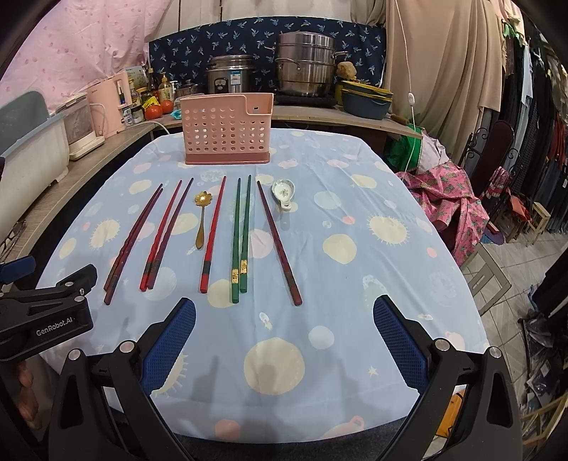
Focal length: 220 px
nearest pick (the point at x=157, y=235, the point at x=446, y=117) = the point at x=157, y=235
depth order the point at x=198, y=412 vs the point at x=427, y=115 - farther = the point at x=427, y=115
d(the rice cooker @ x=229, y=79, the point at x=217, y=347) = 108 cm
